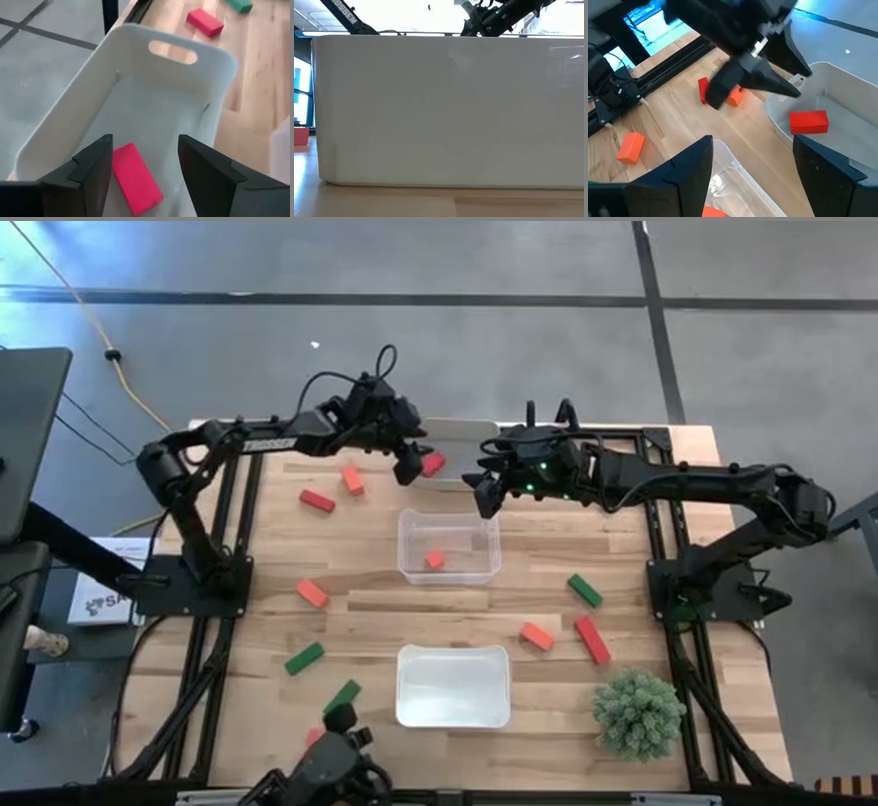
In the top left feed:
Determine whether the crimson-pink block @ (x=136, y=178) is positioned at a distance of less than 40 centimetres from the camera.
Yes
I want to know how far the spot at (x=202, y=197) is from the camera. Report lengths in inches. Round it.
3 inches
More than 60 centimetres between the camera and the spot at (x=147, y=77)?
No
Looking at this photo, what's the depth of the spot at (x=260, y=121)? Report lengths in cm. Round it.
26 centimetres
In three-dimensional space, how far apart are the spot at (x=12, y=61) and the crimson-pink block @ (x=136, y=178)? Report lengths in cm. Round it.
160 centimetres
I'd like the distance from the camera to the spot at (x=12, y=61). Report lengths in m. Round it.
1.38 metres
